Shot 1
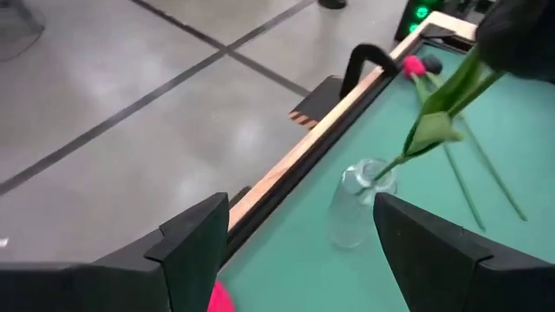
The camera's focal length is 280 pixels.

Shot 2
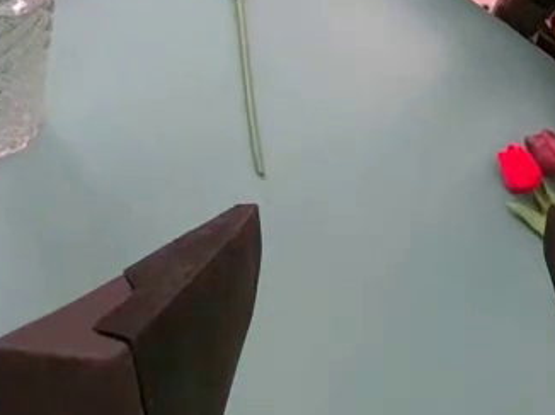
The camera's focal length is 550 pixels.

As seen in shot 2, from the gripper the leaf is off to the right.
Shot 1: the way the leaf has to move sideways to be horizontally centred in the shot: left.
